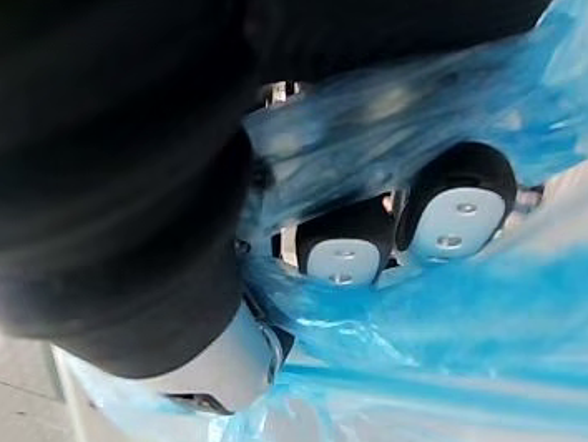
Q1. Please report the distance between the lens and pixel column 512, row 384. No need to be exact. Tell me briefly.
A1. Estimated at 4 inches.

Q2. How far from the camera would you say pixel column 543, row 281 is? No need to be exact. Tell me briefly.
A2. I'd say 5 inches.

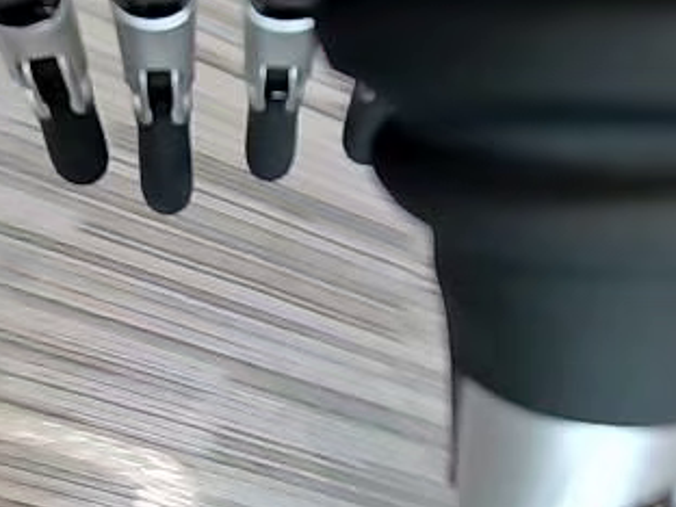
Q3. Please report the distance between the lens and pixel column 37, row 367. No need to be exact. Tell me briefly.
A3. Estimated at 21 inches.

Q4. How far from the camera would you say pixel column 393, row 369 is? No need to be exact. Tell me briefly.
A4. I'd say 27 inches.

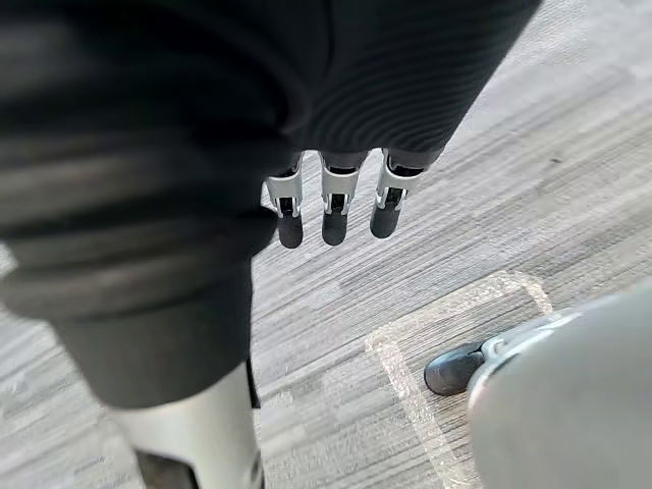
Q5. Please report the distance between the lens and pixel column 528, row 180. No need to be exact. Tell me briefly.
A5. Estimated at 22 inches.

Q6. How far from the camera would you say pixel column 605, row 162 is? No need to be exact. Tell me briefly.
A6. I'd say 21 inches.

